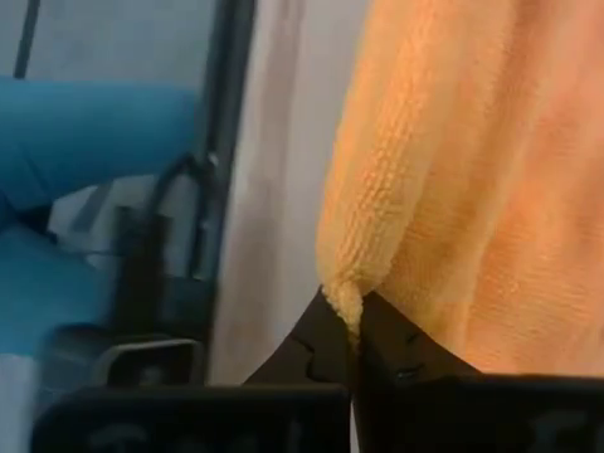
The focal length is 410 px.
Which object lies further away from the lens, point x=334, y=380 or point x=298, y=306? point x=298, y=306
what is distance of point x=469, y=285 to the camera
Use centimetres. around 12.3 centimeters
Measure point x=469, y=285 to point x=334, y=380, straight line. Use centimetres. around 7.8 centimeters
distance from point x=429, y=210 to point x=298, y=306? Use centimetres. around 5.7 centimeters
